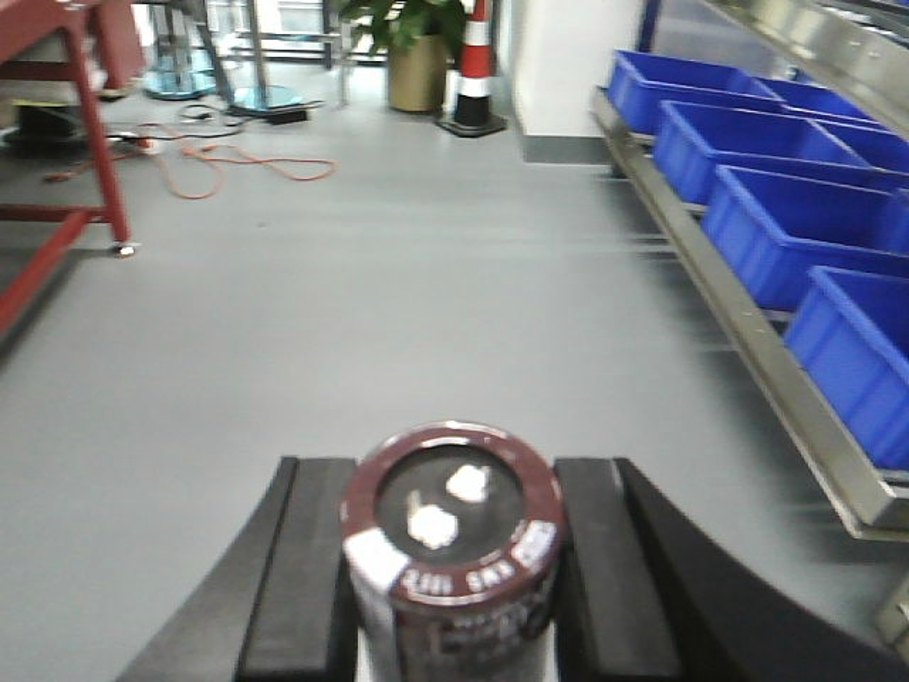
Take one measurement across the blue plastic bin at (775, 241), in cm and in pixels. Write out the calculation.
True size ~ 39.3 cm
Edge pixels: (703, 229), (893, 263)
Size in the image = sqrt((893 - 703)**2 + (263 - 229)**2) = 193 px
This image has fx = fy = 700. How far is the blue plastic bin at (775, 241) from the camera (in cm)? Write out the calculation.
Depth = focal length * true size / size in the image = 700 * 39.3 / 193 = 142.5 cm
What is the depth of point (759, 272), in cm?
145.8
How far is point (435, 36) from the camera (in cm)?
301.6
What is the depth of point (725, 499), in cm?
148.0
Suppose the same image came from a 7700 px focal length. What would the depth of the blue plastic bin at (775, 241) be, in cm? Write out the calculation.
Depth = focal length * true size / size in the image = 7700 * 39.3 / 193 = 1567.9 cm
